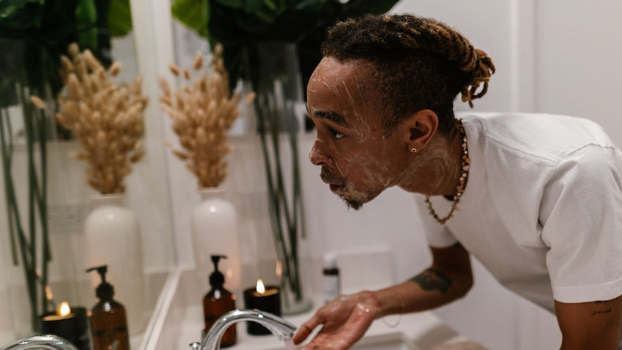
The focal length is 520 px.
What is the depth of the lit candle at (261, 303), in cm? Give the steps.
Edges: (259, 280), (259, 335)
Real size ≈ 12.2 cm
Size in pixels = 335 − 280 = 55 px
Distance from the camera = focal length × real size / size in pixels = 520 × 12.2 / 55 = 115.3 cm
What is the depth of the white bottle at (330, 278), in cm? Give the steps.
Edges: (328, 253), (330, 301)
Real size ≈ 11.9 cm
Size in pixels = √((330 − 328)² + (301 − 253)²) = 48 px
Distance from the camera = focal length × real size / size in pixels = 520 × 11.9 / 48 = 128.9 cm
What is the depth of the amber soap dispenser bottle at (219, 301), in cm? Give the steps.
Edges: (219, 254), (222, 348)
Real size ≈ 19.4 cm
Size in pixels = √((222 − 219)² + (348 − 254)²) = 94 px
Distance from the camera = focal length × real size / size in pixels = 520 × 19.4 / 94 = 107.3 cm
